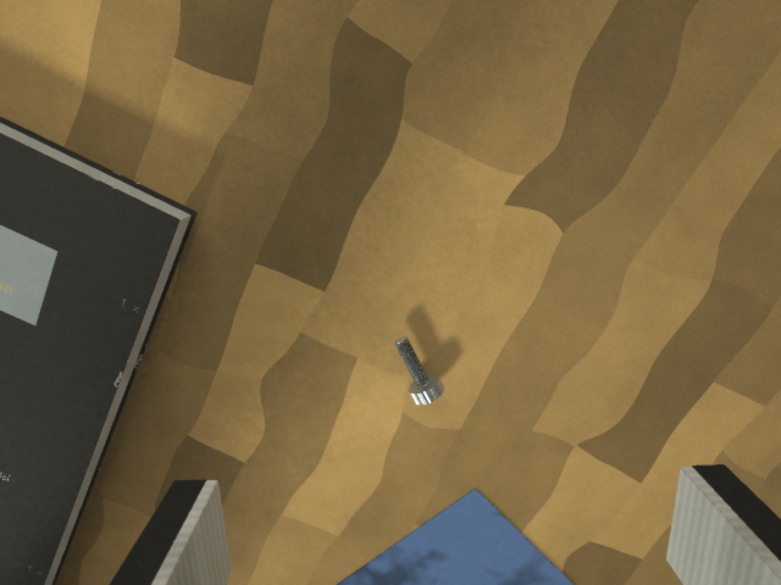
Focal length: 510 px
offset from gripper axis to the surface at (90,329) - 12.9 centimeters left, 0.2 centimeters up.
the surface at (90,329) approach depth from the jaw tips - 10.2 centimeters.
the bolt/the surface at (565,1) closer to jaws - The bolt.
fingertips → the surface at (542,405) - 13.3 centimeters.
